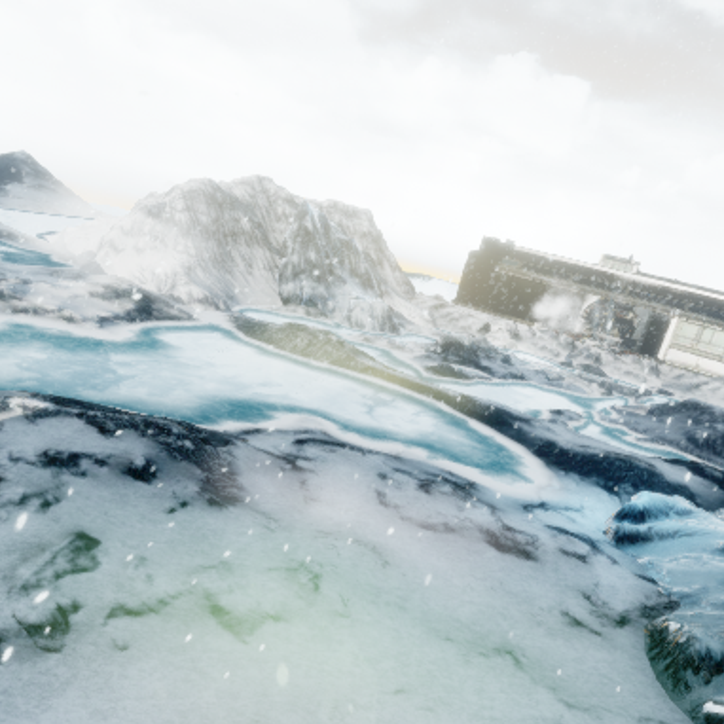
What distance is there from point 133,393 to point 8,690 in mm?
10706

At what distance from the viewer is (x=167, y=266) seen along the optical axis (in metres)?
27.7

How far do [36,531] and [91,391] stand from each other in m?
7.93

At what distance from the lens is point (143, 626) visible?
265 inches

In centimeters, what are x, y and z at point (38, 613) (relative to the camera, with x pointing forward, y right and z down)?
(645, -359, 280)

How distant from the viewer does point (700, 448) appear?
21.5m

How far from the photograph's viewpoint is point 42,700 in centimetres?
552

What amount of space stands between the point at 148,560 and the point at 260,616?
5.73 feet

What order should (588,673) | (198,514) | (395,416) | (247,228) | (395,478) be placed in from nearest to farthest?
(588,673)
(198,514)
(395,478)
(395,416)
(247,228)

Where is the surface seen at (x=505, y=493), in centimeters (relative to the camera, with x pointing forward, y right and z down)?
(1392, 334, 313)

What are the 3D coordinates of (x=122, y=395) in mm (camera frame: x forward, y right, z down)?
(15334, -6071, 903)

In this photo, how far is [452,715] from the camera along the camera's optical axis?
642 centimetres

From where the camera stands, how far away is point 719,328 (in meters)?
36.3

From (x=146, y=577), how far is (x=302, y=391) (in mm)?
11825

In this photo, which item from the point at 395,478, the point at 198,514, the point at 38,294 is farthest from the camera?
the point at 38,294

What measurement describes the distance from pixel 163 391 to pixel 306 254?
18.9 m

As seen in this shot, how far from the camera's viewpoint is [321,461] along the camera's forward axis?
12631mm

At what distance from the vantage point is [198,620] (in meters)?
7.02

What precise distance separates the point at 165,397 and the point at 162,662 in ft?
33.8

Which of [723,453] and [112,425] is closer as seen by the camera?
[112,425]

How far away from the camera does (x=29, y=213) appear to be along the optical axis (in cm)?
4621

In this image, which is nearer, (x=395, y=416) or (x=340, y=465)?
(x=340, y=465)
